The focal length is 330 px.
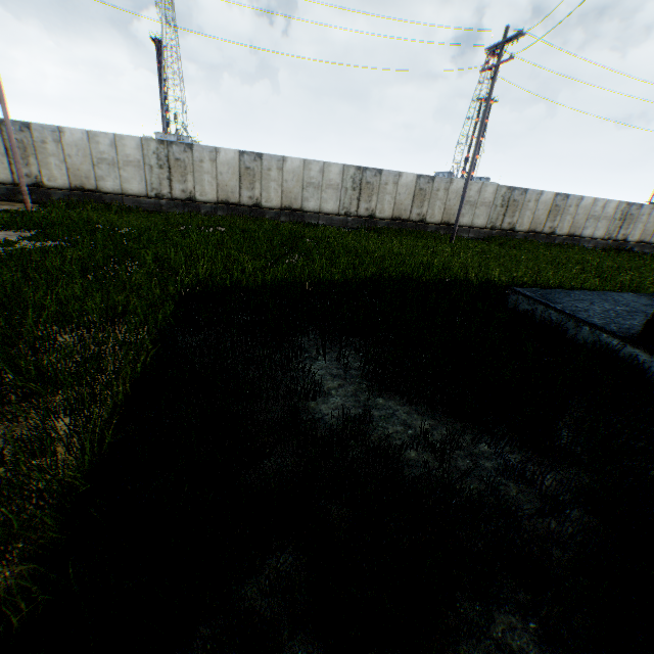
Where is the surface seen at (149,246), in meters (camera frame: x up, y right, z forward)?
(2.63, -5.80, 10.70)

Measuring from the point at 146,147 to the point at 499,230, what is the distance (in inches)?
911

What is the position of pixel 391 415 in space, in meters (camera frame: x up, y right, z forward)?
(-1.19, 0.88, 4.42)

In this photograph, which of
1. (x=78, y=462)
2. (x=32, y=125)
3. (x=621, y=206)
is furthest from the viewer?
(x=621, y=206)

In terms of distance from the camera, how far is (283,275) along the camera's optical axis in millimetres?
9211

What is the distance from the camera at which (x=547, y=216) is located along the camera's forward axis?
954 inches

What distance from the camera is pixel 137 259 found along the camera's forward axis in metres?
9.40

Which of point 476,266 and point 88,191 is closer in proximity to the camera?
point 476,266

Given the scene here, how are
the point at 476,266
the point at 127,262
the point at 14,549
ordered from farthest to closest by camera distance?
the point at 476,266
the point at 127,262
the point at 14,549

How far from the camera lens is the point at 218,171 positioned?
60.3 feet

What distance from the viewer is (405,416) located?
14.5ft

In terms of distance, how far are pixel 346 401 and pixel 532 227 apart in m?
26.3

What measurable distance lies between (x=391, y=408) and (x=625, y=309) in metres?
7.61

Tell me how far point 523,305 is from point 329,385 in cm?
629

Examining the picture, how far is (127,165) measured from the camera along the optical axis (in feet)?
56.9

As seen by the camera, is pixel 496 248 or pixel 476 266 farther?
pixel 496 248

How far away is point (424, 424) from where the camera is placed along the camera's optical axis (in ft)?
13.0

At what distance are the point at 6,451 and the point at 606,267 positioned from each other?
22.5 m

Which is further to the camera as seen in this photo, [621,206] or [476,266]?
[621,206]

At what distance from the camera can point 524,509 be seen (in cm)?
298

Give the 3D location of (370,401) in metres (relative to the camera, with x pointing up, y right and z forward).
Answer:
(-1.05, 0.62, 4.66)

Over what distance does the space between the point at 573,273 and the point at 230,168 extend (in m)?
17.8

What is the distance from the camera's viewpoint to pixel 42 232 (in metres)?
11.3
